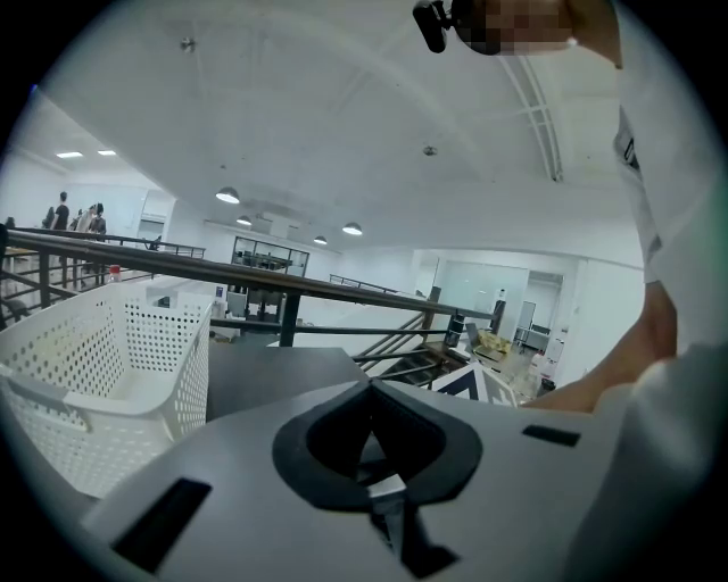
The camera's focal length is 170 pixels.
* **depth at the surface at 332,191 (m):** 3.85
* **the surface at 238,309 farther than the surface at 391,172 by (m):** 3.60
* **the surface at 391,172 to the surface at 238,309 straight line (m):** 7.72
* **estimated depth of the surface at 395,144 (m):** 2.26
